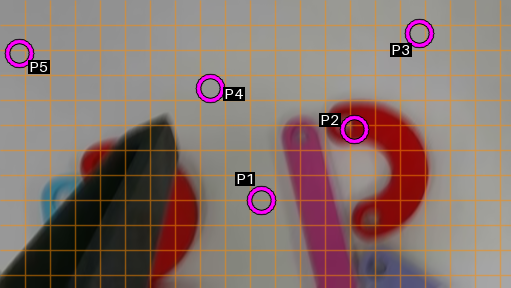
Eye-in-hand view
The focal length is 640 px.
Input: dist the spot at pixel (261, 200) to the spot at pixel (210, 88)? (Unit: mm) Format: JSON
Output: {"result_mm": 66}
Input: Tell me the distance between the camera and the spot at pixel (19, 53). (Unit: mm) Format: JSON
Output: {"result_mm": 362}
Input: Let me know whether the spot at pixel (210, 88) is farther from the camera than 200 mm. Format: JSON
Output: {"result": true}
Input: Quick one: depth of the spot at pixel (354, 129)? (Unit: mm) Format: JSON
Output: {"result_mm": 320}
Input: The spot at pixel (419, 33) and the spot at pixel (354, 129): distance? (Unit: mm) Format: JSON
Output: {"result_mm": 66}
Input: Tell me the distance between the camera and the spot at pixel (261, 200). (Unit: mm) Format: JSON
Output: {"result_mm": 319}
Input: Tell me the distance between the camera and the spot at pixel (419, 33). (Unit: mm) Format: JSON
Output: {"result_mm": 334}
